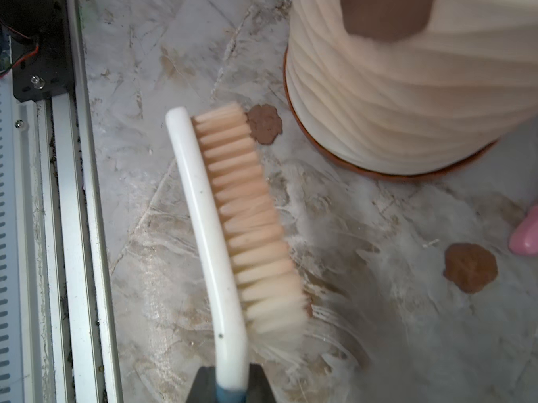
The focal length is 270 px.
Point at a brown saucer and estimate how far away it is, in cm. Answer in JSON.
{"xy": [436, 174], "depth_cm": 24.1}
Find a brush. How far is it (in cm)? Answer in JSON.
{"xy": [254, 283], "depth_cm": 9.0}
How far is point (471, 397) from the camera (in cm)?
21.8
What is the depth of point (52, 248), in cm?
28.0
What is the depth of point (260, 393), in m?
0.077
